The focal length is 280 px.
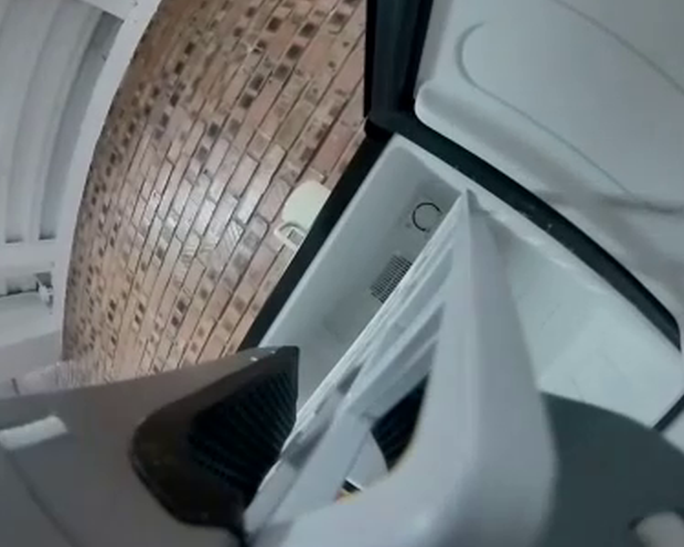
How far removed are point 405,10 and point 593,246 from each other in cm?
18.0

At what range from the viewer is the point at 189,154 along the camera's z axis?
0.734 metres

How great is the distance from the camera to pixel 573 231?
148 mm

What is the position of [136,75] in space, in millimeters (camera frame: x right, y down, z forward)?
(-835, -750, 762)

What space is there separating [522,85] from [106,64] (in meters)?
1.654

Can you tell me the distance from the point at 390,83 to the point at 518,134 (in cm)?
7.9

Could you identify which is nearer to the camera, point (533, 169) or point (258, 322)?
point (533, 169)

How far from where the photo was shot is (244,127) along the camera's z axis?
0.655 metres

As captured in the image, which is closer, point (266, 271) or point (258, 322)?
point (258, 322)

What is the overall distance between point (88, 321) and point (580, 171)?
184.5cm

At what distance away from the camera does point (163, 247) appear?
2.782 feet

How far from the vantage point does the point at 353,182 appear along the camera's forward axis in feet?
0.798

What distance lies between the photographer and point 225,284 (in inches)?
30.74

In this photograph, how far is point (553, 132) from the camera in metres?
0.111

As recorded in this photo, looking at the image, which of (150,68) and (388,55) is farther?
(150,68)

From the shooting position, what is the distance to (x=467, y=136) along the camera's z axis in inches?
5.23

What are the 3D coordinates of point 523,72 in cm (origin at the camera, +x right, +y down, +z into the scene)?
(8.8, -9.1, 9.4)
